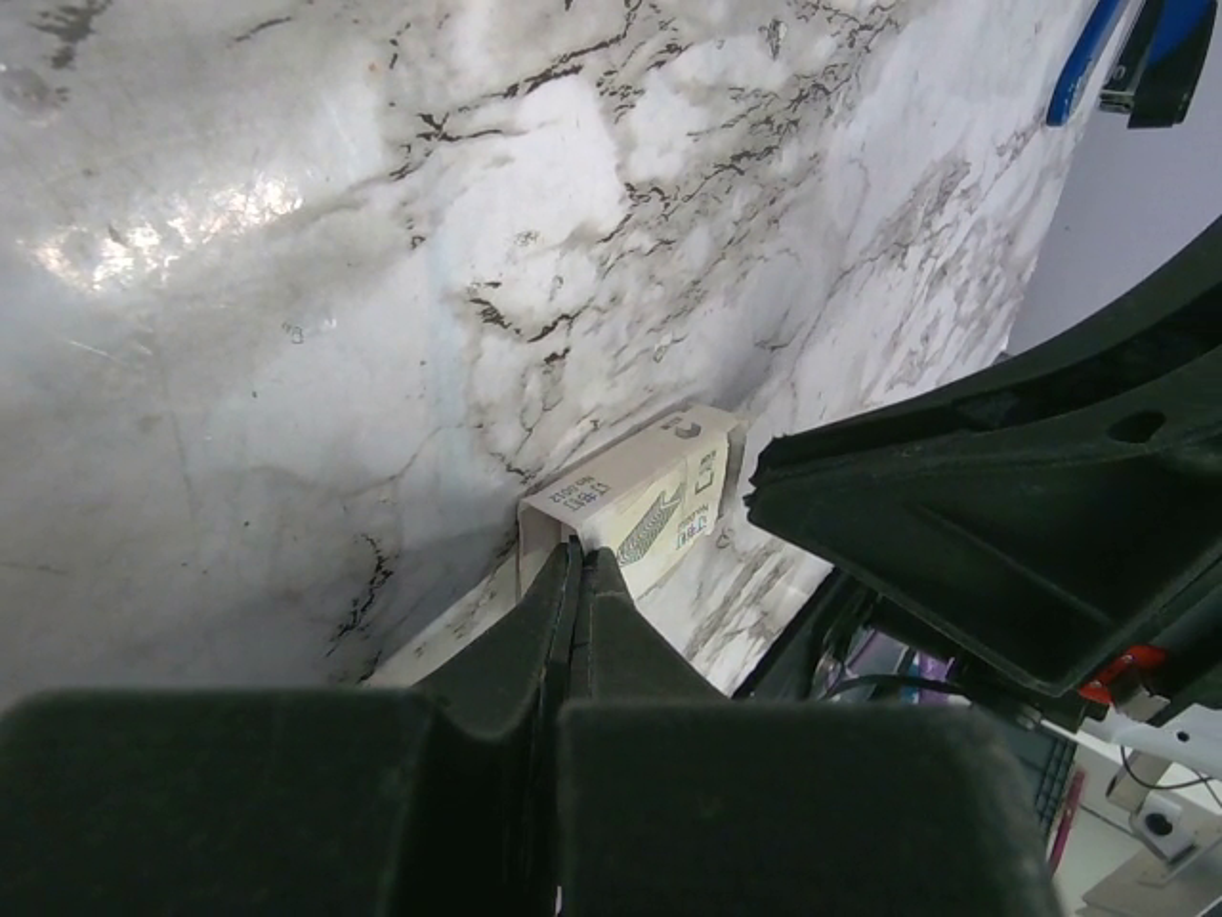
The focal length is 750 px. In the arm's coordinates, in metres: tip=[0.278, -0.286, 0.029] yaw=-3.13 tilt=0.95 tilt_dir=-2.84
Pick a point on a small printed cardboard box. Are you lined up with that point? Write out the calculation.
Small printed cardboard box: at (655, 491)
Spot straight below the gripper: (532, 534)
Gap right in the picture ≈ 0.022 m
Gap up in the picture ≈ 0.005 m
Picture right, in the arm's axes = (cos(yaw), sin(yaw)) = (cos(-3.13), sin(-3.13)) = (-1.000, -0.012)
Picture up, in the arm's axes = (-sin(yaw), cos(yaw)) = (0.012, -1.000)
Move = gap right × picture right + gap up × picture up = 0.022 × (-1.000, -0.012) + 0.005 × (0.012, -1.000) = (-0.022, -0.005) m
Goal = tip + move = (0.278, -0.286) + (-0.022, -0.005) = (0.256, -0.291) m
Distance to move = √((-0.022)² + (-0.005)²) = 0.023 m
Lined up (within 0.02 m)? 0.023 ≥ 0.02, so no
